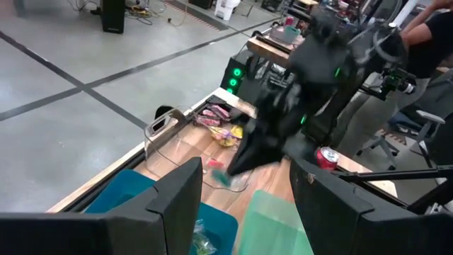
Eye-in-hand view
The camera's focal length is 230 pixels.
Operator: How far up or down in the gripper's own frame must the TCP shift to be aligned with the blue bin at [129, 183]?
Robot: You'd move 0.214 m down.
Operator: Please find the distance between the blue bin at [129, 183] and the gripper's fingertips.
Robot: About 0.437 m from the blue bin at [129, 183].
